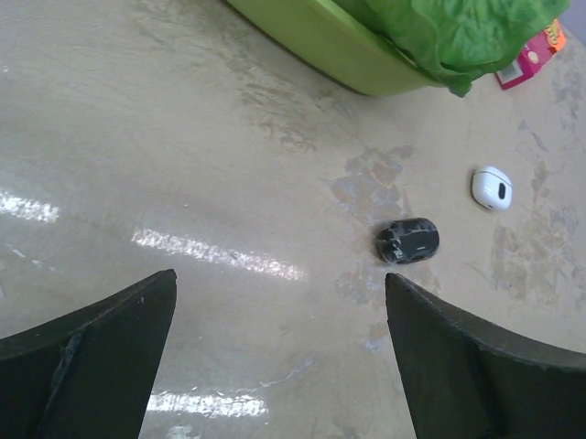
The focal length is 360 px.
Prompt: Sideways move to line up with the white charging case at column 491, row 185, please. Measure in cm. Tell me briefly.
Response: That's 21.9 cm to the right.

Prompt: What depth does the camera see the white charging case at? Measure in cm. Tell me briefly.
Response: Maybe 38.6 cm.

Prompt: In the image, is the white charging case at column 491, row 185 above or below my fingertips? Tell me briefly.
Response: The white charging case at column 491, row 185 appears above the fingertips in the image.

